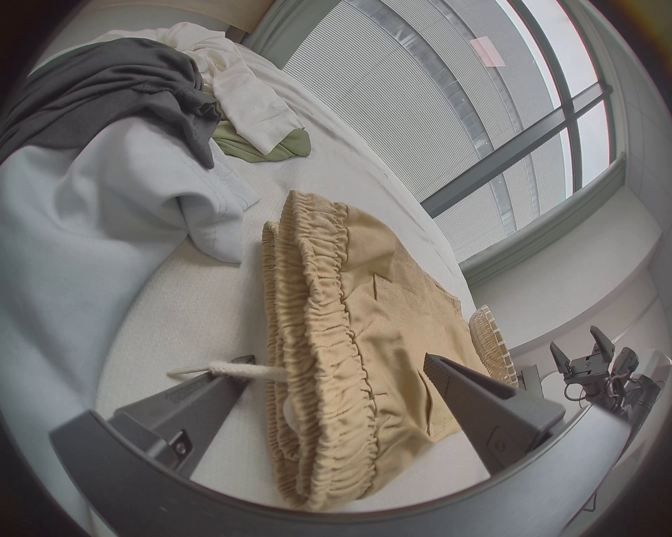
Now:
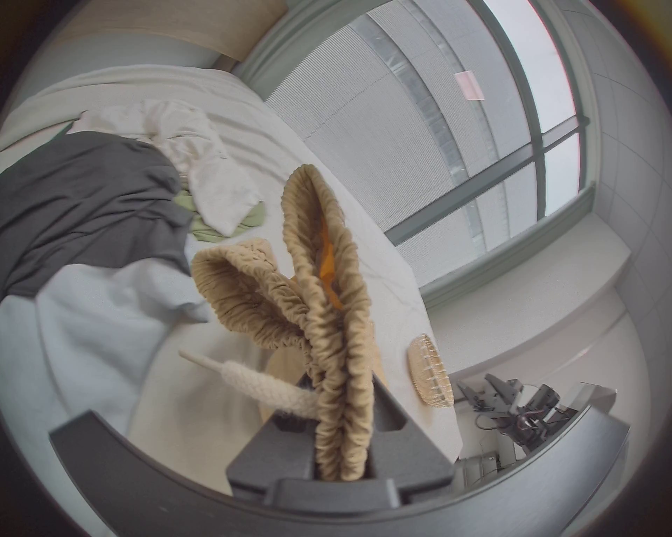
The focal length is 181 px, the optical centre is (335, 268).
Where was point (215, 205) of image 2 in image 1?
[248, 113]
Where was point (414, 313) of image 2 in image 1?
[462, 287]
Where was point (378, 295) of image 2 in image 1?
[435, 262]
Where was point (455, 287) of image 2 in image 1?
[494, 264]
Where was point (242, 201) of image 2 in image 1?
[283, 120]
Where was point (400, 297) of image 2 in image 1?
[450, 268]
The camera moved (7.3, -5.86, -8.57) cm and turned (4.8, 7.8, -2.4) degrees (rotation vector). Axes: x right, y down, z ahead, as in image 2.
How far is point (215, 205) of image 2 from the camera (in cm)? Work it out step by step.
Same point in image 1: (248, 113)
Lens distortion: too large to triangulate
Depth ≈ 22.3 cm
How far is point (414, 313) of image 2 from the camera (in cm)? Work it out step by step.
Same point in image 1: (462, 287)
Lens distortion: too large to triangulate
Depth ≈ 90.9 cm
